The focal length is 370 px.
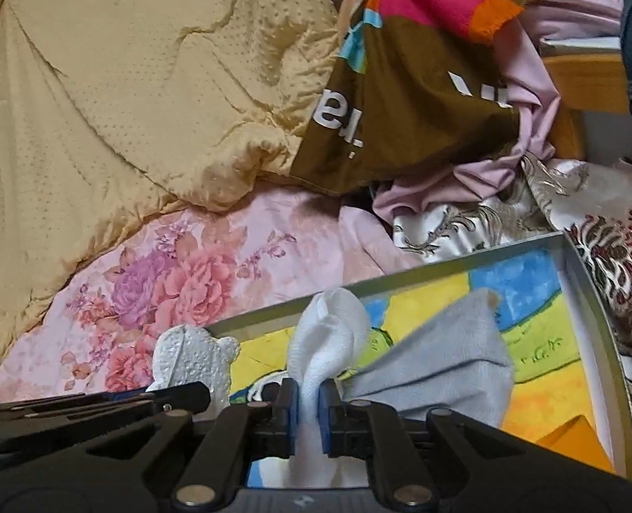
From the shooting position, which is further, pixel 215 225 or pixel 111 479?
pixel 215 225

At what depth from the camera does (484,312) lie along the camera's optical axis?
134 mm

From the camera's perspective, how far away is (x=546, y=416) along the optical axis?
161mm

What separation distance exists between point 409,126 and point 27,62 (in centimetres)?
102.4

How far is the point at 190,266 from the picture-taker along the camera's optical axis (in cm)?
53.1

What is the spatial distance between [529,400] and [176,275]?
0.486m

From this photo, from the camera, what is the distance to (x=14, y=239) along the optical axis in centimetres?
69.4

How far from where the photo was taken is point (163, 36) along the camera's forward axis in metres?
0.732

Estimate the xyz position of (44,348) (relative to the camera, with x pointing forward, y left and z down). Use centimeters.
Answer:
(49.2, 46.2, 14.3)

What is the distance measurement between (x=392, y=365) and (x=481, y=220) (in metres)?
0.227

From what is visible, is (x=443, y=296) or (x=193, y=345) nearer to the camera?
(x=193, y=345)

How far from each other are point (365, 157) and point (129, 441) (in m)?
0.401

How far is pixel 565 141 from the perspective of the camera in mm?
310

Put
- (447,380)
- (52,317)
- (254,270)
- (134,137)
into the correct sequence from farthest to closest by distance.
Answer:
(134,137) → (52,317) → (254,270) → (447,380)

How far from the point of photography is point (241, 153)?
1.696ft

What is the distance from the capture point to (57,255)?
1.953ft

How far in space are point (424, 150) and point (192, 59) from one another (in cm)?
64.9

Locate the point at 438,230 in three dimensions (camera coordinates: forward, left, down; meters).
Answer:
(0.376, -0.129, -0.029)

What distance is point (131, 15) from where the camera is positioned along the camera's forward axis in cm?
72.2

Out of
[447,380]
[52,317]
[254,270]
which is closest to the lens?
[447,380]

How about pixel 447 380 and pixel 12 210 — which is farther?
pixel 12 210

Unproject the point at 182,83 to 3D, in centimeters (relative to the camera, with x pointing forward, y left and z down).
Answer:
(72.9, 29.1, -39.4)

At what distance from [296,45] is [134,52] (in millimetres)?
455
